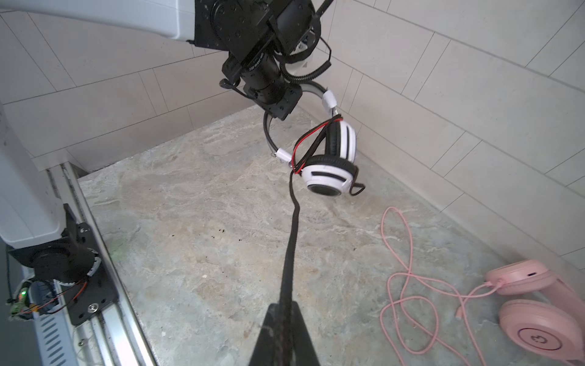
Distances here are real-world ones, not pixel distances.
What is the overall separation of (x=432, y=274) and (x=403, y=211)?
0.160 m

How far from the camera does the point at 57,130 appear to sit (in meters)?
0.505

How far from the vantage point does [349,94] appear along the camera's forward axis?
66.1 cm

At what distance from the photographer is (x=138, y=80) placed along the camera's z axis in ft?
1.816

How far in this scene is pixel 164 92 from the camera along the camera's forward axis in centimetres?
61.3

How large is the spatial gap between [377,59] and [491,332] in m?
0.648

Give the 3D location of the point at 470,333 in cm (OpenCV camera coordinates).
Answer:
(38.9, 26.1, 42.2)

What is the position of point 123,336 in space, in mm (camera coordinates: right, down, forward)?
(-282, 231, 365)

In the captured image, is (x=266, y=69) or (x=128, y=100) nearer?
(x=266, y=69)

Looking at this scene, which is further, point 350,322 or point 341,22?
point 341,22

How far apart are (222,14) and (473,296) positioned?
67.7 centimetres

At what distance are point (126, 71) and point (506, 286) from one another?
0.986 m

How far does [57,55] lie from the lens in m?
0.434

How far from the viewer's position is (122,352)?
1.157 ft

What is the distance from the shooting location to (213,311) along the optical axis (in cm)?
40.2

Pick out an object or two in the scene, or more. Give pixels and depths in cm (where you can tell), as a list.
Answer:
- black cord (292, 237)
- ear cups (329, 158): 36.2 cm

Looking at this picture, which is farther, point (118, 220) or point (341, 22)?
point (341, 22)

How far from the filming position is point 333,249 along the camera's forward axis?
0.495 m
